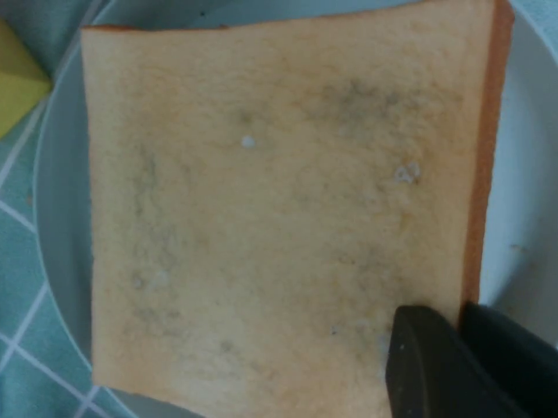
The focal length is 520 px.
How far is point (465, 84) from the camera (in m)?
0.109
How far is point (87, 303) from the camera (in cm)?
20.4
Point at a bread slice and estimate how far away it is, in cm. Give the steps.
Pixel: (270, 203)
Endpoints: (92, 220), (486, 206)
Span in the image = sqrt((486 - 92)^2 + (220 - 206)^2) = 394 px
Actual span: about 10.1 cm
Distance = focal length * actual span / span in the image = 520 * 10.1 / 394 = 13.3 cm
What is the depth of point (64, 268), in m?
0.202
